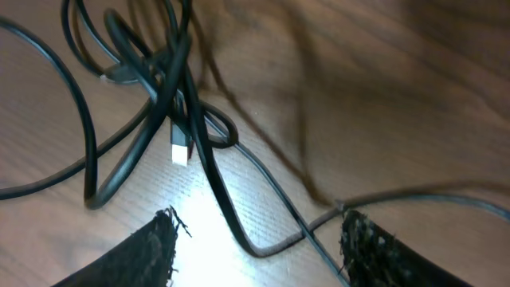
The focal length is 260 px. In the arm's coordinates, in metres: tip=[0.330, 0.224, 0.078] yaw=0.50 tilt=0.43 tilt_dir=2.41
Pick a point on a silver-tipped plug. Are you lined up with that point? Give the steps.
Silver-tipped plug: pixel (182, 151)
Spot straight below the gripper: (271, 188)
Error right in the image ≈ -0.065 m
Error up in the image ≈ 0.024 m
Image right, in the arm's axes = (cos(yaw), sin(yaw)) = (cos(0.50), sin(0.50)) = (0.878, 0.479)
Image up, in the arm's axes = (-sin(yaw), cos(yaw)) = (-0.479, 0.878)
Move = error right · image right + error up · image up = -0.065 · (0.878, 0.479) + 0.024 · (-0.479, 0.878) = (-0.069, -0.010) m
Target = tip + move = (0.330, 0.224) + (-0.069, -0.010) = (0.261, 0.214) m
Length of the move = √((-0.069)² + (-0.010)²) = 0.070 m
Lined up (within 0.02 m)? 0.070 ≥ 0.02, so no
